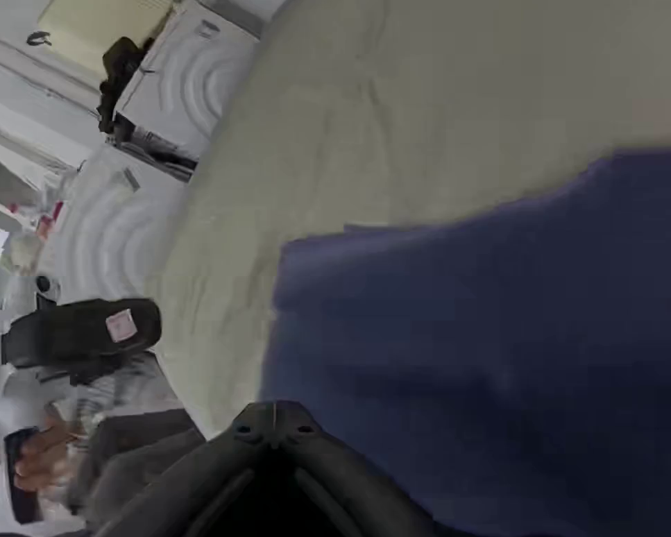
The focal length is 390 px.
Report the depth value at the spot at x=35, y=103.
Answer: around 1.583 metres
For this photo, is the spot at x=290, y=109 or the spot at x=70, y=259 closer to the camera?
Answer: the spot at x=290, y=109
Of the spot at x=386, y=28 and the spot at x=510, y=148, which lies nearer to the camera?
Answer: the spot at x=510, y=148
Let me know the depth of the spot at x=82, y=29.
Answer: around 1.064 metres
